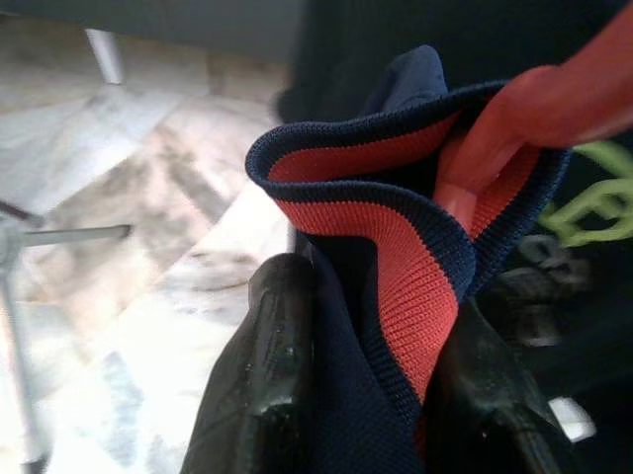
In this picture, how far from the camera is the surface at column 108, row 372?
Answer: 728 millimetres.
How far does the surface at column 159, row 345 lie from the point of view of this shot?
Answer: 766 millimetres.
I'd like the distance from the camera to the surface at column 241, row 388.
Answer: 57 millimetres.
